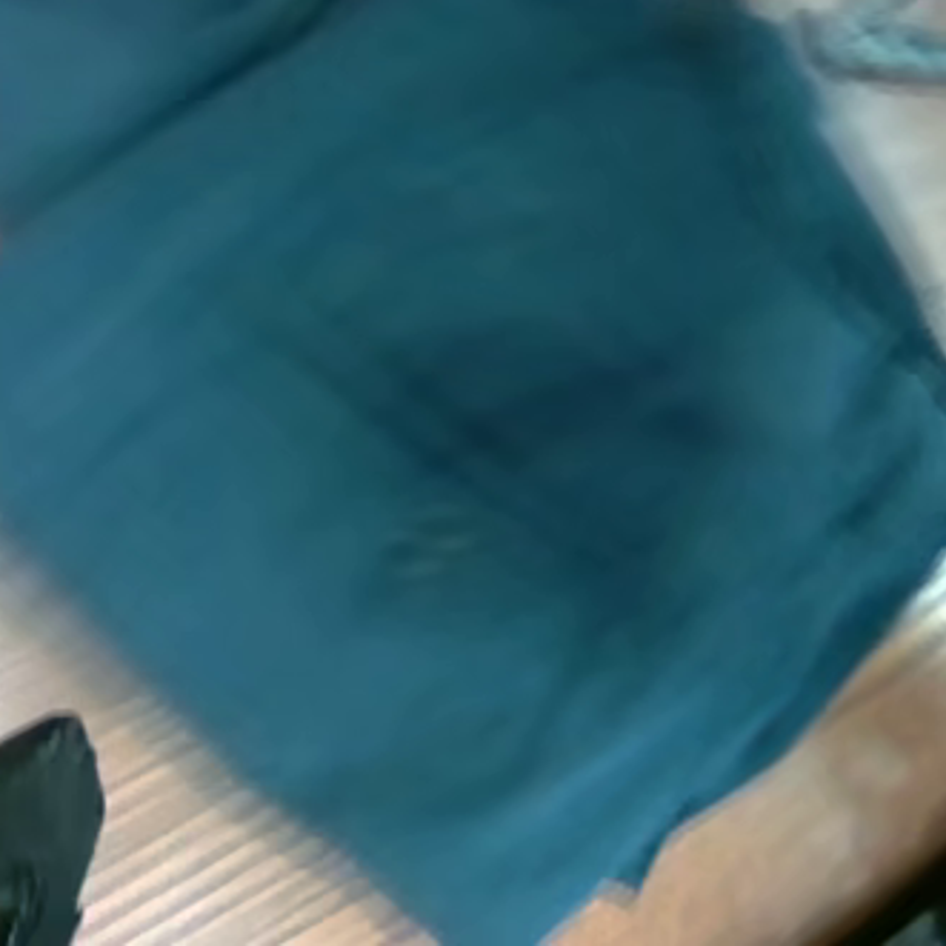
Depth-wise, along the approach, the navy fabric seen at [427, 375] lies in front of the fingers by 18.8 centimeters.
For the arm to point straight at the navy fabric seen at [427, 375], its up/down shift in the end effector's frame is 3.5 centimeters down.
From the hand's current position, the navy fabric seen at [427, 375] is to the left.
